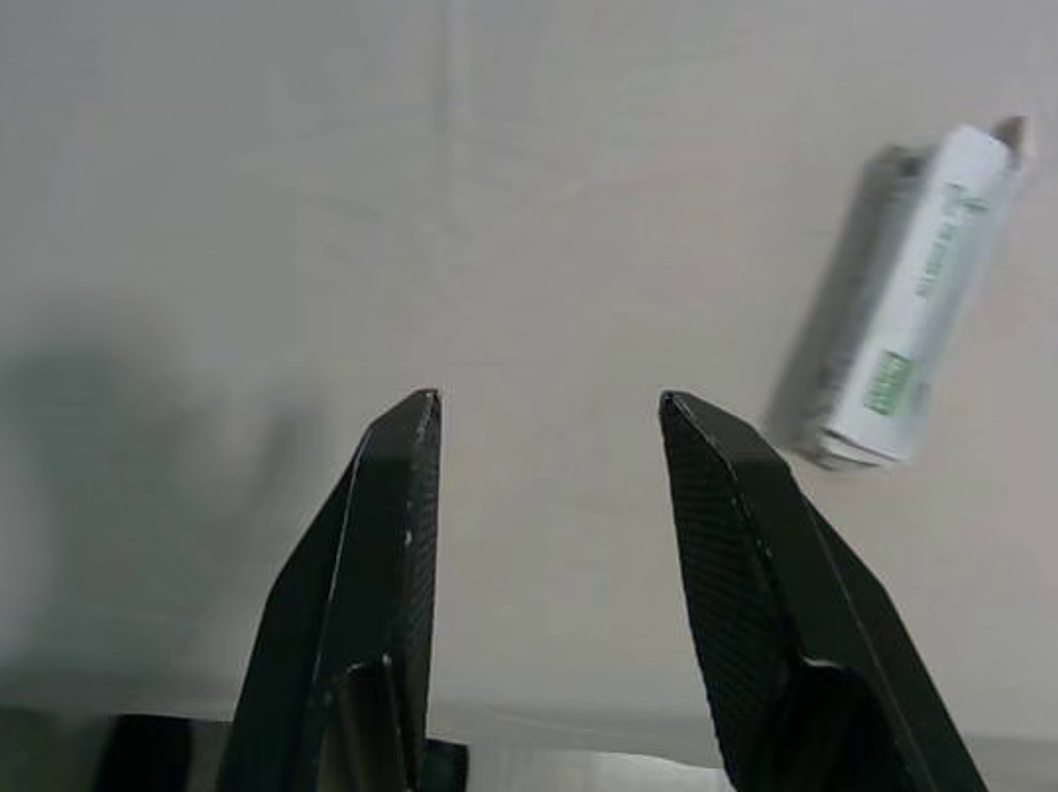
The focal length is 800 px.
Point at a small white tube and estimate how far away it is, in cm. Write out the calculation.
Position in the image: (903, 299)
Opposite edges: (844, 464), (978, 127)
Apparent size = sqrt((978 - 844)^2 + (464 - 127)^2) = 363 px
Real size: about 14.8 cm
Distance = focal length * real size / apparent size = 800 * 14.8 / 363 = 32.6 cm
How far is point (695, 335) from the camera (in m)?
0.334
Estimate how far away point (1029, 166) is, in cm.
34.8
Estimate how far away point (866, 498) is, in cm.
31.1
